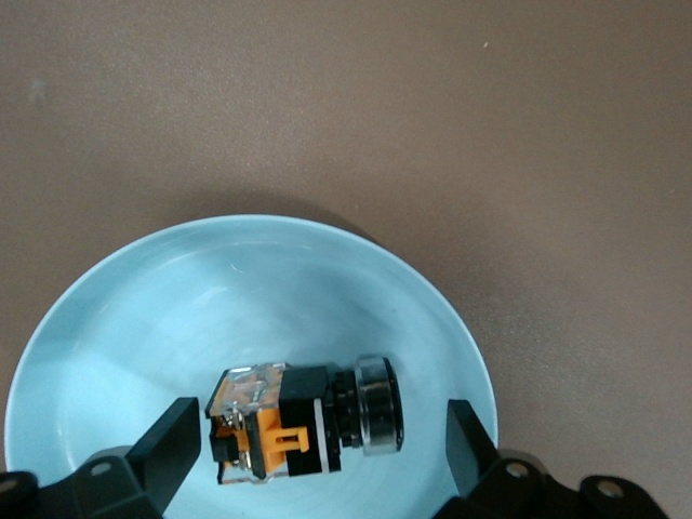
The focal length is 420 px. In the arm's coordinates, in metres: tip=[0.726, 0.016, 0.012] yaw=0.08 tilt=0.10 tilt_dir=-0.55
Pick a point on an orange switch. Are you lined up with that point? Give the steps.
Orange switch: pixel (305, 420)
Where the gripper would land: (323, 422)
Offset right in the image ≈ -0.006 m
Offset up in the image ≈ 0.013 m
Image right, in the arm's axes = (cos(yaw), sin(yaw)) = (cos(0.08), sin(0.08)) = (0.997, 0.080)
Image up, in the arm's axes = (-sin(yaw), cos(yaw)) = (-0.080, 0.997)
Move = offset right * image right + offset up * image up = -0.006 * (0.997, 0.080) + 0.013 * (-0.080, 0.997) = (-0.007, 0.012) m
New position = tip + move = (0.726, 0.016) + (-0.007, 0.012) = (0.719, 0.028) m
Distance to move = sqrt((-0.007)^2 + 0.012^2) = 0.014 m
Lined up (within 0.02 m)? 0.014 < 0.02, so yes
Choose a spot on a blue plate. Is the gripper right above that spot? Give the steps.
Blue plate: pixel (130, 324)
Where the gripper would land: (323, 422)
Offset right in the image ≈ -0.074 m
Offset up in the image ≈ 0.040 m
Image right, in the arm's axes = (cos(yaw), sin(yaw)) = (cos(0.08), sin(0.08)) = (0.997, 0.080)
Image up, in the arm's axes = (-sin(yaw), cos(yaw)) = (-0.080, 0.997)
Move = offset right * image right + offset up * image up = -0.074 * (0.997, 0.080) + 0.040 * (-0.080, 0.997) = (-0.077, 0.034) m
New position = tip + move = (0.726, 0.016) + (-0.077, 0.034) = (0.649, 0.050) m
Distance to move = sqrt((-0.077)^2 + 0.034^2) = 0.084 m
Lined up (within 0.02 m)? 0.084 >= 0.02, so no
